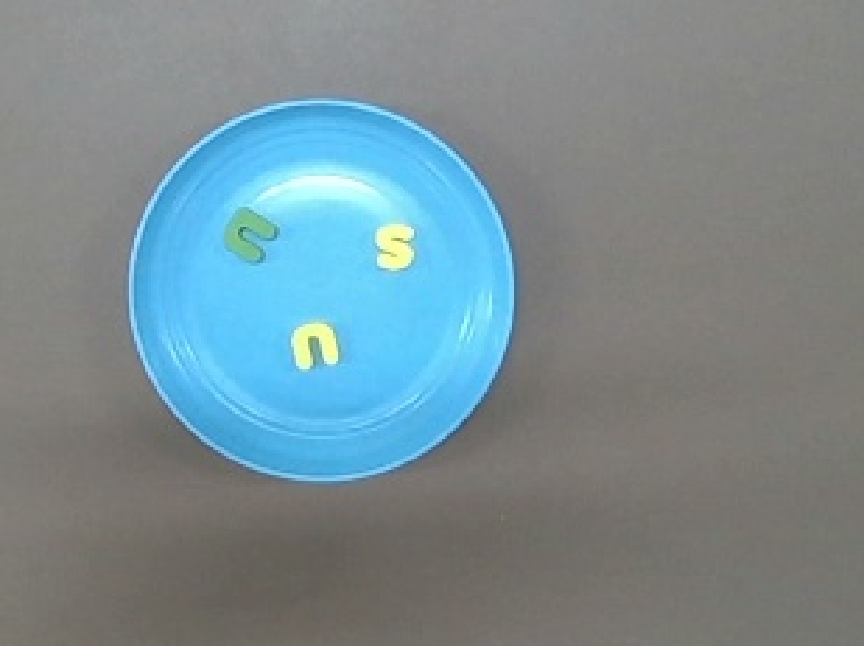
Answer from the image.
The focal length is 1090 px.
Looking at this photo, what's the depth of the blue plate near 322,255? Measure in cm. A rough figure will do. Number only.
57

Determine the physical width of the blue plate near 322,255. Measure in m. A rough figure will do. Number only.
0.20

